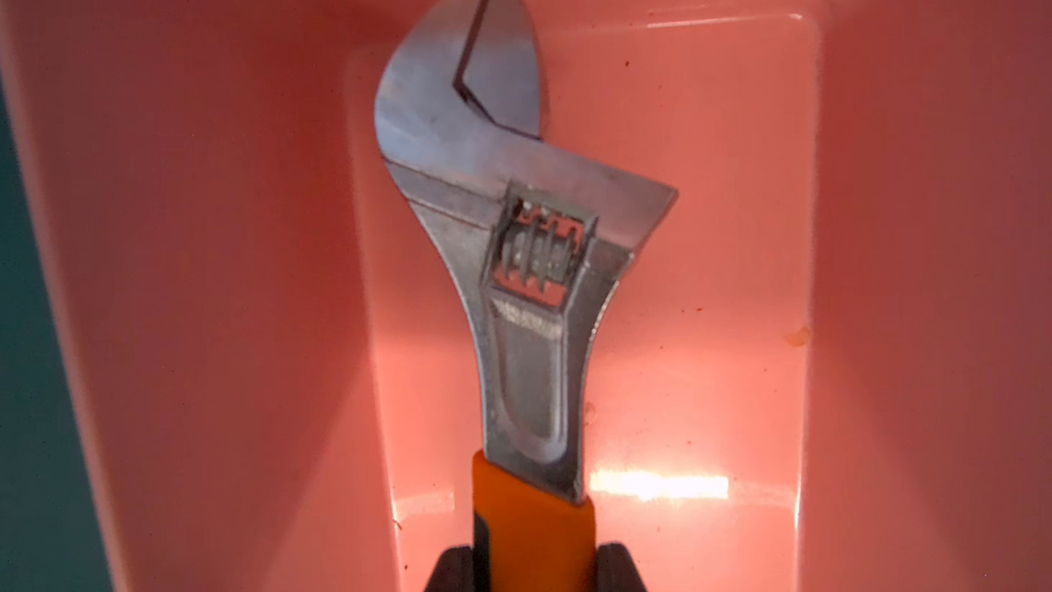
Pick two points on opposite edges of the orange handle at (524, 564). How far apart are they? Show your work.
Real size ≈ 1.9 cm
Opposite edges: (476, 565), (595, 563)
Size in the image = sqrt((595 - 476)^2 + (565 - 563)^2) = 119 px
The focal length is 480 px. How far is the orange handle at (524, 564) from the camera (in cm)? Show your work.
Distance from the camera = focal length * real size / size in the image = 480 * 1.9 / 119 = 7.7 cm
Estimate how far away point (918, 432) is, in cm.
10.1
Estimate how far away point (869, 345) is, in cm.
11.6
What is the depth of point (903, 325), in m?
0.10
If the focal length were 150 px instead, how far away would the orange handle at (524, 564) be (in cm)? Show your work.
Distance from the camera = focal length * real size / size in the image = 150 * 1.9 / 119 = 2.4 cm
